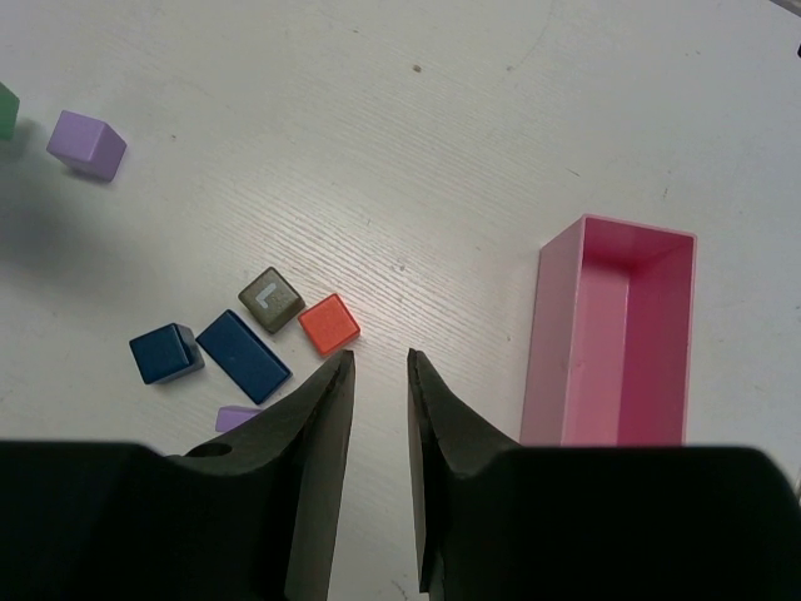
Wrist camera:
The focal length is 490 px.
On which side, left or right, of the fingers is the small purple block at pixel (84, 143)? left
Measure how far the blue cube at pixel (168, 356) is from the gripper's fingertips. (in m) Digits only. 0.202
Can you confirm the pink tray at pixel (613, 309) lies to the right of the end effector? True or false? True.
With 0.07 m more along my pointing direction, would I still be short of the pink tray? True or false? True.
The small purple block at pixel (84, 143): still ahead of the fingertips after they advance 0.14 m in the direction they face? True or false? True.
